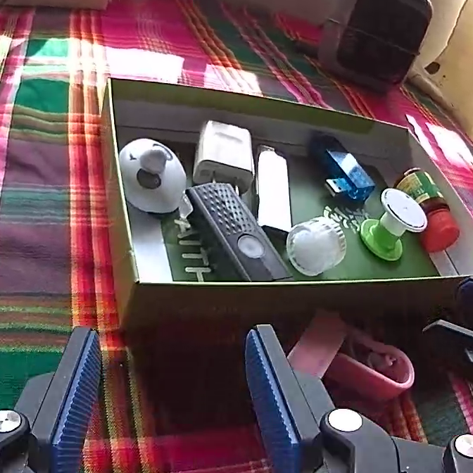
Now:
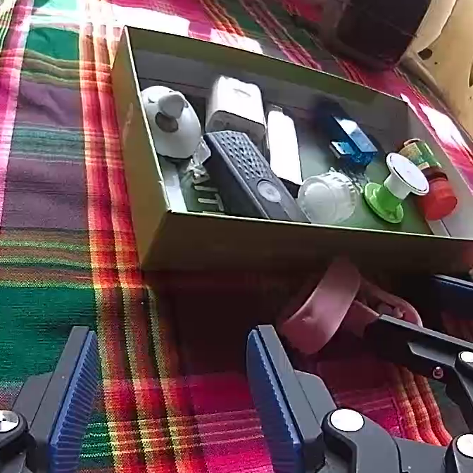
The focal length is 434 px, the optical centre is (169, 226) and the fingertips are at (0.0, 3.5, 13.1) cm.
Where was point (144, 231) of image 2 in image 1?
[122, 294]
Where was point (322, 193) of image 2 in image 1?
[308, 242]
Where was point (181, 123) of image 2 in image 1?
[165, 177]
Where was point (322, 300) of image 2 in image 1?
[300, 357]
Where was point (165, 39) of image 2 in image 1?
[148, 87]
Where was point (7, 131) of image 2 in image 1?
out of view
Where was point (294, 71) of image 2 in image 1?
[285, 109]
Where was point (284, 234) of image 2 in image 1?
[261, 294]
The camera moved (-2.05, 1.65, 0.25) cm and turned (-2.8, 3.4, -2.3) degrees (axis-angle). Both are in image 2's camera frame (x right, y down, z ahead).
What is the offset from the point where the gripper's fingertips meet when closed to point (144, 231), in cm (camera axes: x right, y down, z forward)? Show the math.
Same point in image 1: (122, 294)
Lens distortion: small
Without the rotation = (122, 294) rotated by (2.8, -3.4, 2.3) degrees = (94, 270)
Shift in x = 94 − 144 = -50 px
Pixels from centre = 94 − 169 = -75 px
Depth = (focal length × move right − pixels from centre × move ahead) ÷ shift = (434 × (-2.05) − (-75) × 0.25) ÷ (-50) = (-889.7 − (-18.75)) ÷ (-50) = -870.95 ÷ (-50) = 17.4 cm
Right of the camera = (x − centre x) × depth ÷ focal length = (144 − 169) × 17.4 ÷ 434 = -1.0 cm
Down from the camera = (y − centre y) × depth ÷ focal length = (231 − 226) × 17.4 ÷ 434 = 0.2 cm
From the fingertips = (right, down, depth) − fingertips = (-1.0, 0.2, 17.4) − (0.0, 3.5, 13.1) = (-1.0, -3.3, 4.3) cm
Is that point where the fingertips would close? no
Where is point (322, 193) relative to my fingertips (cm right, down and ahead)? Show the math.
Same point in image 1: (308, 242)
Lens distortion: small
Without the rotation = (308, 242) rotated by (2.8, -3.4, 2.3) degrees = (280, 226)
Shift in x = 280 − 322 = -42 px
Pixels from centre = 280 − 169 = 111 px
Depth = (focal length × move right − pixels from centre × move ahead) ÷ shift = (434 × (-2.05) − 111 × 0.25) ÷ (-42) = (-889.7 − 27.75) ÷ (-42) = -917.45 ÷ (-42) = 21.8 cm
Right of the camera ≈ 8.1 cm
Down from the camera ≈ -1.7 cm
From the fingertips = (right, down, depth) − fingertips = (8.1, -1.7, 21.8) − (0.0, 3.5, 13.1) = (8.1, -5.2, 8.7) cm
Is that point where the fingertips would close? no
